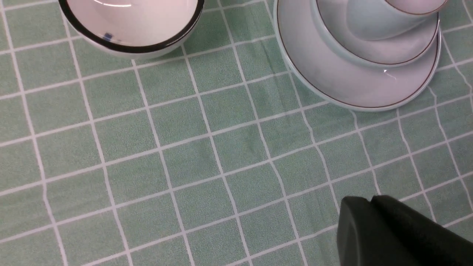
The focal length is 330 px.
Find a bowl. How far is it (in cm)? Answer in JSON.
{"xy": [137, 29], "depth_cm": 28.7}
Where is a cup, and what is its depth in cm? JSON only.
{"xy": [380, 19], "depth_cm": 28.7}
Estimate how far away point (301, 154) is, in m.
0.326
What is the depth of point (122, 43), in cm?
27.1
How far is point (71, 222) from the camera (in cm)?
27.7
